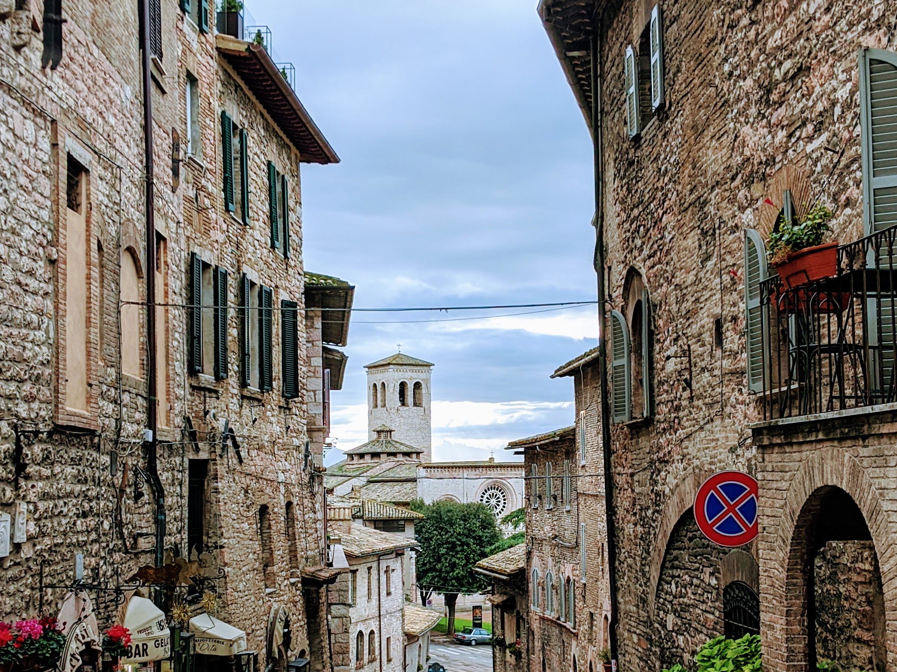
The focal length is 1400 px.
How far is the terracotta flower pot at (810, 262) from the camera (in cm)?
835.9
